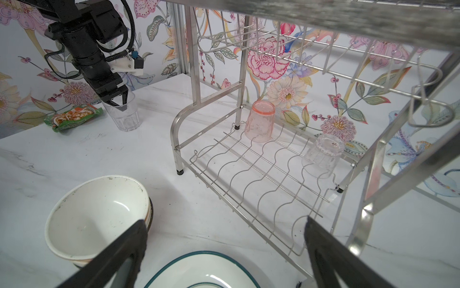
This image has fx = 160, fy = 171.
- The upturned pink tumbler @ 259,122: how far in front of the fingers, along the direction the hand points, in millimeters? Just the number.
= 288
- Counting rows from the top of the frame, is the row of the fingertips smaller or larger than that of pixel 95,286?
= smaller
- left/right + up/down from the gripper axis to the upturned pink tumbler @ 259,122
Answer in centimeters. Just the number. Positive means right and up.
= [8.8, -5.4]
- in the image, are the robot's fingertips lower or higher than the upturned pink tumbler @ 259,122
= lower
